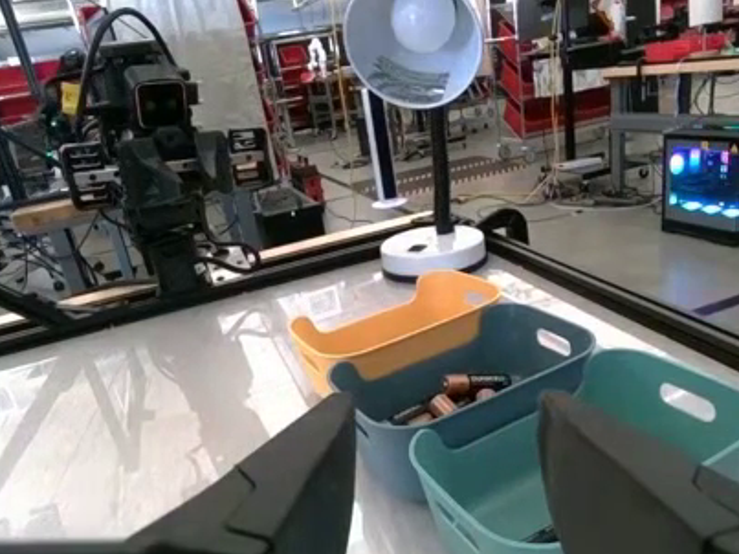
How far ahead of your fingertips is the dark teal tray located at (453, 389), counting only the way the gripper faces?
Approximately 0.277 meters
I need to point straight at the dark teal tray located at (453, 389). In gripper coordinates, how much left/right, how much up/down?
0.031 meters to the right and 0.128 meters down
